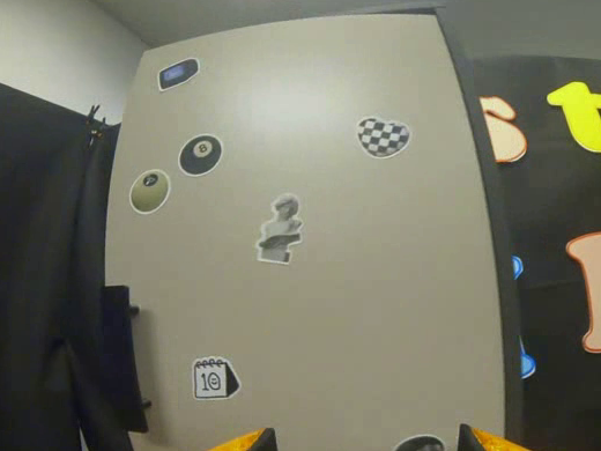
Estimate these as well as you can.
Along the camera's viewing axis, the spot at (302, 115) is 34.3 cm out.
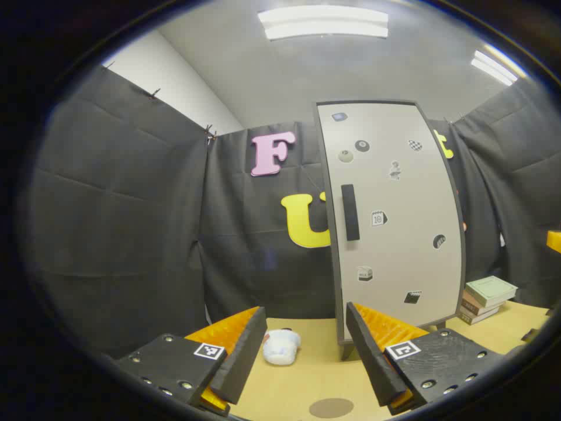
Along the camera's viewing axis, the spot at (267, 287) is 93.2 cm out.
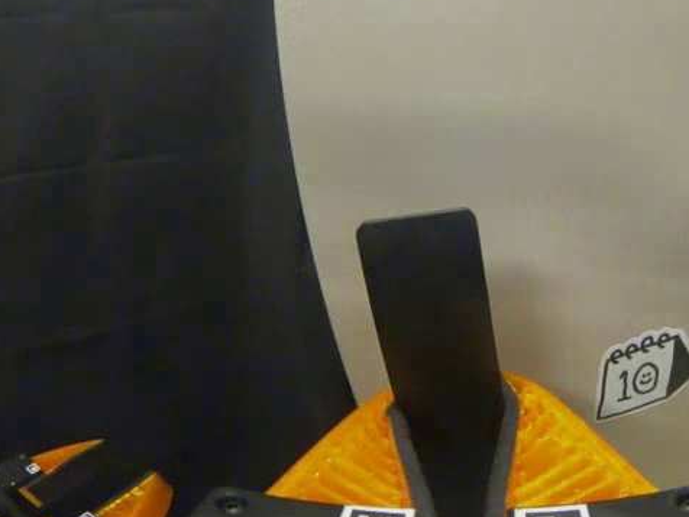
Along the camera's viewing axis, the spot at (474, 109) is 12.9 cm out.
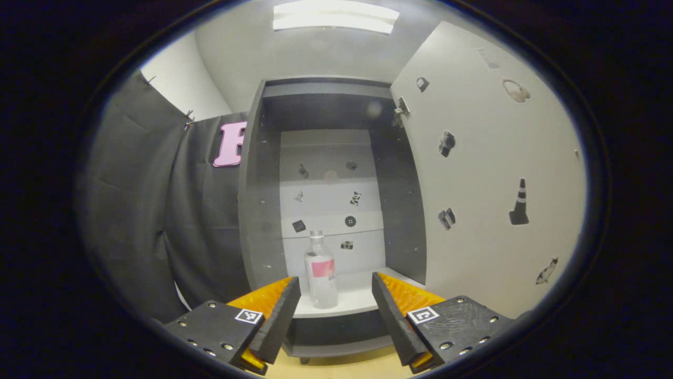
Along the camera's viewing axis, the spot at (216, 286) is 57.9 cm out.
